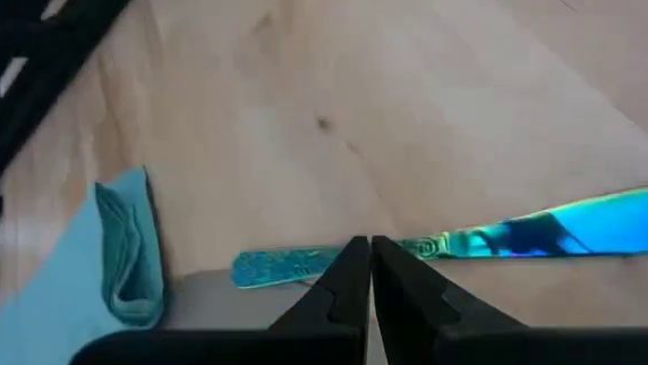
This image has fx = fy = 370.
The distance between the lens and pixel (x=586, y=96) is one hundred thirty millimetres.
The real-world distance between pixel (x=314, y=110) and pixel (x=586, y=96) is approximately one hundred twenty-four millimetres.
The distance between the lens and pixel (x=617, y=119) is one hundred twenty-three millimetres.
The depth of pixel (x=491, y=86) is one hundred fifty millimetres.
